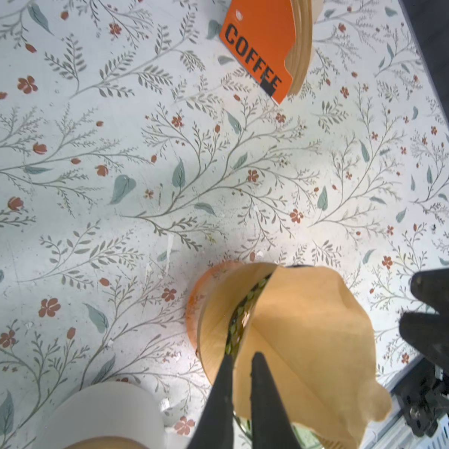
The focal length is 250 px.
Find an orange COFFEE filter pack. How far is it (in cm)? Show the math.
Location: (256, 46)
Opposite edges: (219, 34), (311, 54)
Apparent size = sqrt((311 - 219)**2 + (54 - 34)**2) = 94 px
Physical size ~ 11.5 cm
Depth = focal length * physical size / apparent size = 250 * 11.5 / 94 = 30.6 cm
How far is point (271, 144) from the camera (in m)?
0.333
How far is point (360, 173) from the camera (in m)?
0.379
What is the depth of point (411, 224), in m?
0.402
